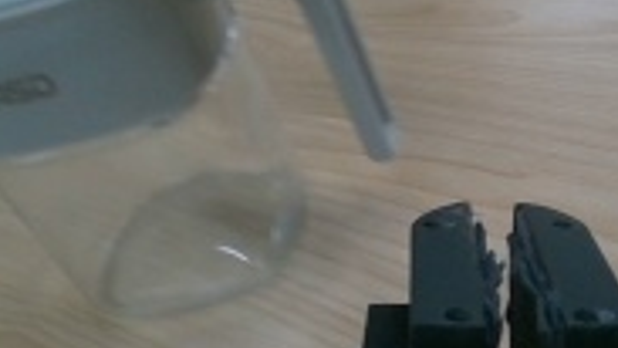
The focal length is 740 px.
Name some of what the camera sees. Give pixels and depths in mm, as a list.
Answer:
- jug (59, 38): 176 mm

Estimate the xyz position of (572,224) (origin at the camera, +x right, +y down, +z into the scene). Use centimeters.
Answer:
(3.5, 0.7, 9.2)

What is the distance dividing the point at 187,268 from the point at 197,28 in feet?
0.234

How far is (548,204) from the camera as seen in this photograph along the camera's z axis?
0.218 metres

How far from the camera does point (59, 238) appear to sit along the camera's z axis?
220 millimetres

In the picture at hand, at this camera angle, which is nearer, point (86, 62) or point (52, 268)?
point (86, 62)

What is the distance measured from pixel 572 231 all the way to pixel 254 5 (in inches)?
12.82

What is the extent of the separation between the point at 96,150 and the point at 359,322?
0.082m

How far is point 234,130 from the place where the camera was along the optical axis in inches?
8.60

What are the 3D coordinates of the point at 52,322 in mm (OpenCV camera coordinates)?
(-81, 48, 251)

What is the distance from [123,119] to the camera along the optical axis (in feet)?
0.625

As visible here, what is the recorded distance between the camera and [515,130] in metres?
0.251

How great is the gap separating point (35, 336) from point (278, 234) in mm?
85

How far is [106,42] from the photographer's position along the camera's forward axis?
179 mm

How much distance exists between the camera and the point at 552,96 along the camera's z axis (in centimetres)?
25.9

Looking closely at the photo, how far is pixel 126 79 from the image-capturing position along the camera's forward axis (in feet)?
0.606

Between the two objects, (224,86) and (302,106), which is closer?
(224,86)

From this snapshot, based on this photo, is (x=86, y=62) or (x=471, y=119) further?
(x=471, y=119)
